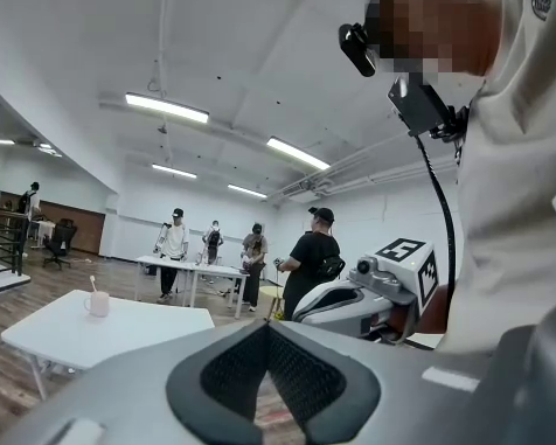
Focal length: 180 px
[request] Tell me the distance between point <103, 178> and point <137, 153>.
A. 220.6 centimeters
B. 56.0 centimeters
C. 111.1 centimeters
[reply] C
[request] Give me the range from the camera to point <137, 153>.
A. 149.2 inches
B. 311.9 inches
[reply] A
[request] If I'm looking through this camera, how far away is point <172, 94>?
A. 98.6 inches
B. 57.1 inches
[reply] A
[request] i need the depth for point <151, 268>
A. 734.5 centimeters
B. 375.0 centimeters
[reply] B
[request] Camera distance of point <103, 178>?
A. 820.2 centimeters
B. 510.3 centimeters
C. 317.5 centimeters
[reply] C
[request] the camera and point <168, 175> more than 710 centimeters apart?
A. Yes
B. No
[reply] B
